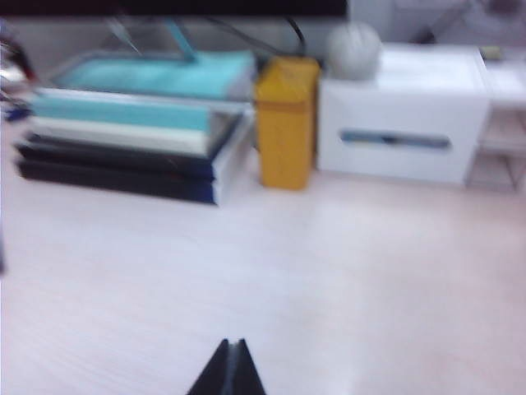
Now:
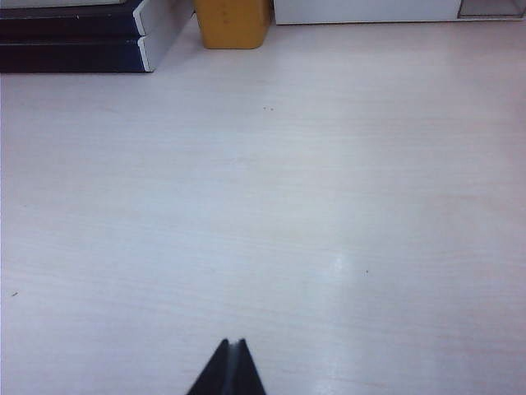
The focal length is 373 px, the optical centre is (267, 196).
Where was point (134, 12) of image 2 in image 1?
[212, 163]
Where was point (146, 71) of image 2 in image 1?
[216, 204]
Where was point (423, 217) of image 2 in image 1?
[424, 370]
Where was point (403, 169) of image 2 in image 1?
[412, 324]
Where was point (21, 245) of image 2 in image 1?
[127, 355]
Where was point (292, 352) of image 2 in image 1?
out of view
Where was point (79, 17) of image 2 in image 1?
[171, 161]
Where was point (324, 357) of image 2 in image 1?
out of view
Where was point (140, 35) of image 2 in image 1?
[214, 178]
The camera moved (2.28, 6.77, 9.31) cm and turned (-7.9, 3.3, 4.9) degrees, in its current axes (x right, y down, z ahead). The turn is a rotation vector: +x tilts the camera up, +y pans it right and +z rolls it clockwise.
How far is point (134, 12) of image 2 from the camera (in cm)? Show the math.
Same point in image 1: (212, 163)
Lens distortion: small
With the camera's turn undone = (212, 163) rotated by (7.9, -3.3, -4.9) degrees = (183, 116)
Parallax in y = 116 − 12 = 104 px
Pixels from centre = 116 − 196 = -80 px
Depth = (focal length × move down − pixels from centre × move ahead) ÷ parallax = (373 × 6.77 − (-80) × 9.31) ÷ 104 = (2525.21 − (-744.8)) ÷ 104 = 3270.01 ÷ 104 = 31.4 cm
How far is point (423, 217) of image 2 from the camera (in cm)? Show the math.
Same point in image 1: (424, 370)
Lens distortion: small
With the camera's turn undone = (424, 370) rotated by (7.9, -3.3, -4.9) degrees = (403, 296)
Parallax in y = 296 − 217 = 79 px
Pixels from centre = 296 − 196 = 100 px
Depth = (focal length × move down − pixels from centre × move ahead) ÷ parallax = (373 × 6.77 − 100 × 9.31) ÷ 79 = (2525.21 − 931) ÷ 79 = 1594.21 ÷ 79 = 20.2 cm
